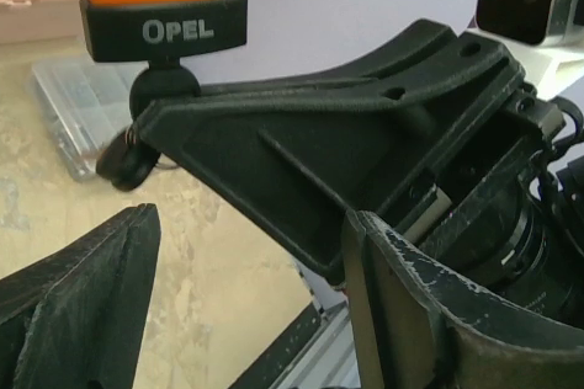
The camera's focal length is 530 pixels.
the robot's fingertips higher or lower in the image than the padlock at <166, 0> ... lower
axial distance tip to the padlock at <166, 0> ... 4 cm
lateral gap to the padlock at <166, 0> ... 2 cm left
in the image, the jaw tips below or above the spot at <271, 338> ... above
